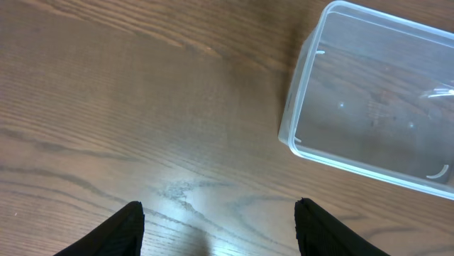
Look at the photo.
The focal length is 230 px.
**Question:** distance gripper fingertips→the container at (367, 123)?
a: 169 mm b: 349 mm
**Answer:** b

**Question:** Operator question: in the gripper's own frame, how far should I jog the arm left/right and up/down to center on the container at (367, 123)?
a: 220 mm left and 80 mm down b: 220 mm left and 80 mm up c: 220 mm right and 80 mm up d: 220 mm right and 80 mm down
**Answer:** d

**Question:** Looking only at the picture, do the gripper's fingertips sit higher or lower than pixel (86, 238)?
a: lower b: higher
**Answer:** b

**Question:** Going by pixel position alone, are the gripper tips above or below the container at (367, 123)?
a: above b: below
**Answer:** b

